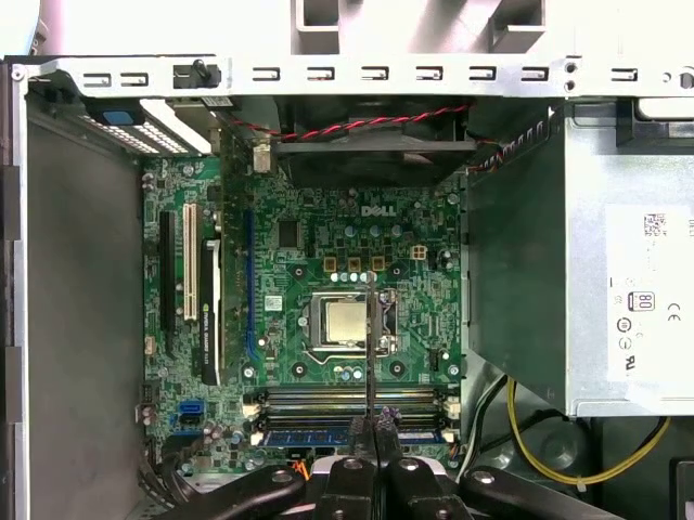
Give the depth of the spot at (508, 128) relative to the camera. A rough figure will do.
around 0.24 meters

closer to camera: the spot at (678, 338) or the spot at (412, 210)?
the spot at (678, 338)

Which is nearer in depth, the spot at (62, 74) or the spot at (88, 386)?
the spot at (62, 74)

